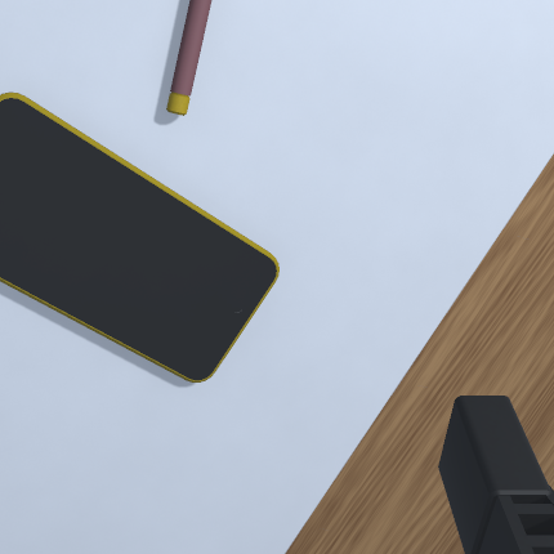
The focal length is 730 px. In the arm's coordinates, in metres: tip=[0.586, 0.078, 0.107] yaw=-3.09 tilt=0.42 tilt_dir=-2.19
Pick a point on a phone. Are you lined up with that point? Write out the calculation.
Phone: pixel (97, 240)
Where the gripper would land: (80, 220)
Gap right in the picture ≈ 0.007 m
Gap up in the picture ≈ -0.009 m
Picture right, in the arm's axes = (cos(yaw), sin(yaw)) = (cos(-3.09), sin(-3.09)) = (-0.999, -0.052)
Picture up, in the arm's axes = (-sin(yaw), cos(yaw)) = (0.052, -0.999)
Move = gap right × picture right + gap up × picture up = 0.007 × (-0.999, -0.052) + (-0.009) × (0.052, -0.999) = (-0.007, 0.009) m
New position = tip + move = (0.586, 0.078) + (-0.007, 0.009) = (0.579, 0.087) m
Distance to move = √((-0.007)² + 0.009²) = 0.011 m
Lined up (within 0.02 m)? 0.011 < 0.02, so yes
